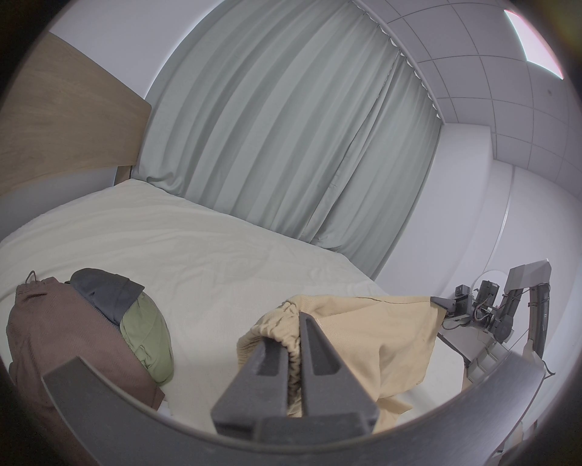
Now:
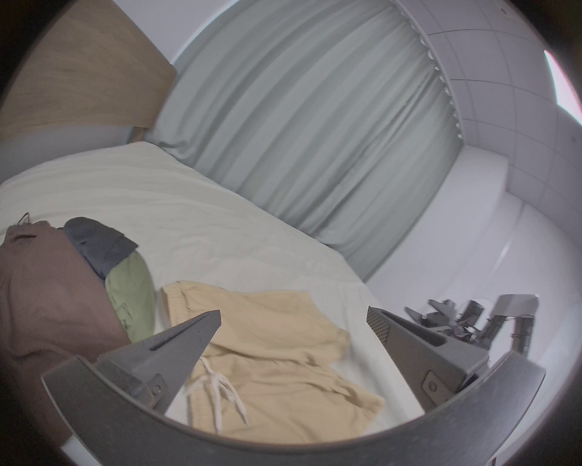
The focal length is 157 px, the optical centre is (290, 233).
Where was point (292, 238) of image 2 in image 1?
[292, 250]
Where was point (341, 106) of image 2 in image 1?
[317, 112]
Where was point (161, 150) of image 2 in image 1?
[150, 185]
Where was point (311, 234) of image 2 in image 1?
[311, 241]
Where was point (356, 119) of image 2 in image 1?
[333, 121]
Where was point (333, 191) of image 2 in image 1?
[325, 195]
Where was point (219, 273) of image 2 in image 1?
[225, 300]
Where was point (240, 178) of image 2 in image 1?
[232, 199]
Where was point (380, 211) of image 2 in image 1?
[374, 205]
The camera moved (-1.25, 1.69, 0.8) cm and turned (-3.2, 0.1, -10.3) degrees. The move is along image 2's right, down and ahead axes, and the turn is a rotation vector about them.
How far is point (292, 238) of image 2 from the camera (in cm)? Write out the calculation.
Same point in image 1: (292, 250)
Lens distortion: small
Corrected for the turn = (292, 250) rotated by (3.2, -0.1, 10.3) degrees = (289, 241)
Disparity in x = 289 − 292 = -3 px, too small to triangulate
Estimated depth ≈ 103.2 cm
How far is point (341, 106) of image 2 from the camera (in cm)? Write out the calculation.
Same point in image 1: (317, 112)
Lens distortion: too large to triangulate
Estimated depth ≈ 93.5 cm
